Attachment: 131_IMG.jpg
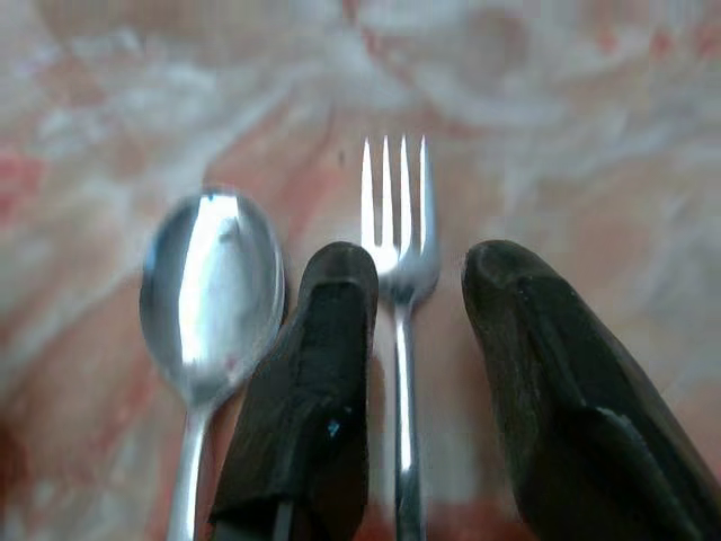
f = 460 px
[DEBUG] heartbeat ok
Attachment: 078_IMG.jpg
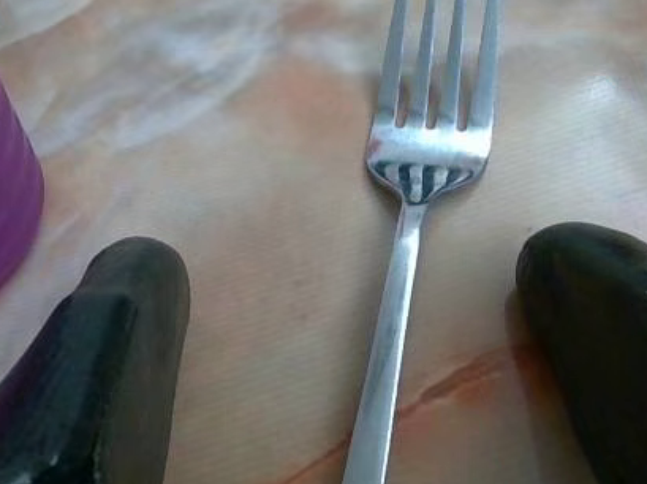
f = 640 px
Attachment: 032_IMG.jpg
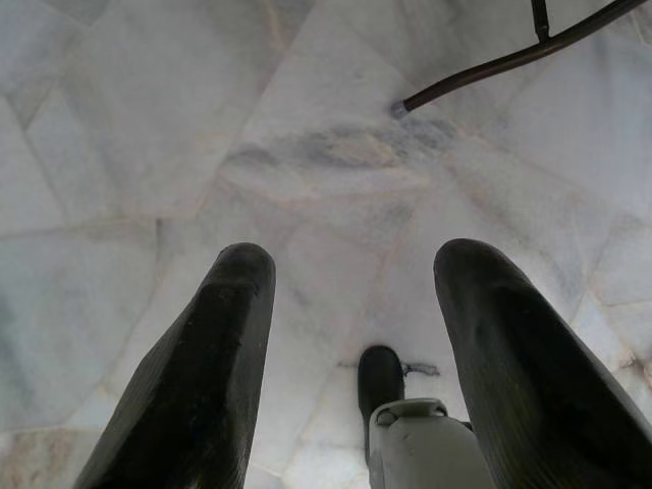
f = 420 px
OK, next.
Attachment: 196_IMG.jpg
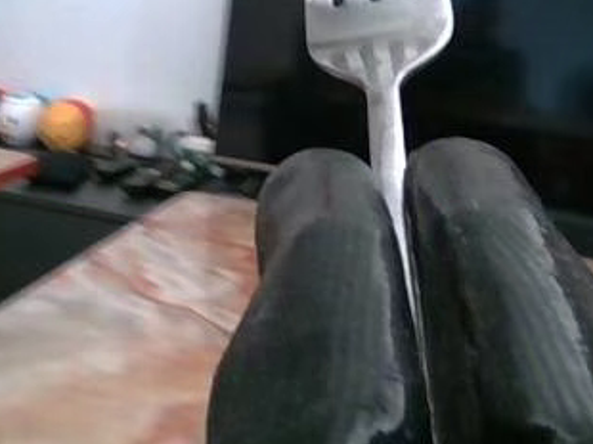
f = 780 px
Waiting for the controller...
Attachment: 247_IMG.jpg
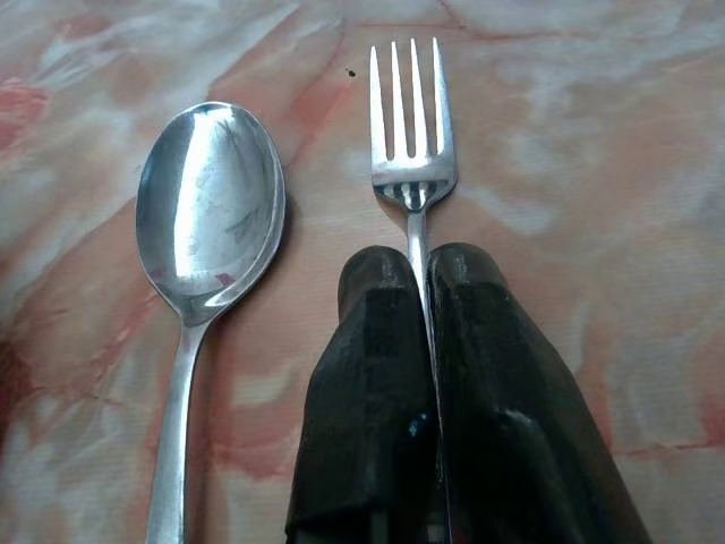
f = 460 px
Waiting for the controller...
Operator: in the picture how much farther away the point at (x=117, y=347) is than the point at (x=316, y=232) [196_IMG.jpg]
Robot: 39 cm
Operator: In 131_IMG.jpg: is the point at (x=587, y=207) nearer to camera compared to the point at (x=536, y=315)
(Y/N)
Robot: N
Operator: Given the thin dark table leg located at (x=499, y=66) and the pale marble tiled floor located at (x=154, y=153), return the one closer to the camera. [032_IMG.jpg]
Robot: the thin dark table leg
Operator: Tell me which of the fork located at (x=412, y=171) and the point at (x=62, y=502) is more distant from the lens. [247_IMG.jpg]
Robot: the fork located at (x=412, y=171)
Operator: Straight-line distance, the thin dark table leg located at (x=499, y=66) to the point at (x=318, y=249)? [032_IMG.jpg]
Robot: 36 cm
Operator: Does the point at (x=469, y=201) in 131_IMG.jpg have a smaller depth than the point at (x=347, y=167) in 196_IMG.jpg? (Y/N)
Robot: N
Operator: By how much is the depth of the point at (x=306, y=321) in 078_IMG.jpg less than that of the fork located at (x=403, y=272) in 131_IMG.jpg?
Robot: 3 cm
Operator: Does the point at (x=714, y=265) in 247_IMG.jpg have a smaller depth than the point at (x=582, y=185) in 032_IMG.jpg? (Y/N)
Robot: Y
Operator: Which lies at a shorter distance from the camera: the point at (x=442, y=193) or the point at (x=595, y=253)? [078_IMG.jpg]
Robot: the point at (x=595, y=253)
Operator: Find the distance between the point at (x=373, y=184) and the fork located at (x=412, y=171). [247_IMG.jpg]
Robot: 1 cm
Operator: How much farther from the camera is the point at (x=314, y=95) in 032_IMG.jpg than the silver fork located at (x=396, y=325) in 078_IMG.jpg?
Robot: 57 cm
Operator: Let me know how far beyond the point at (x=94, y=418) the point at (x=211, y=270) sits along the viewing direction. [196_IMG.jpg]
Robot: 23 cm
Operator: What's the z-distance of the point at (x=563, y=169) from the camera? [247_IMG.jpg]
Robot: 11 cm
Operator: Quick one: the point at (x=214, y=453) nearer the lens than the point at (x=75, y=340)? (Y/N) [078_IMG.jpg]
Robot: N
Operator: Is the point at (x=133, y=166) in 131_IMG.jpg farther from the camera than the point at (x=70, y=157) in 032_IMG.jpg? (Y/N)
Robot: N
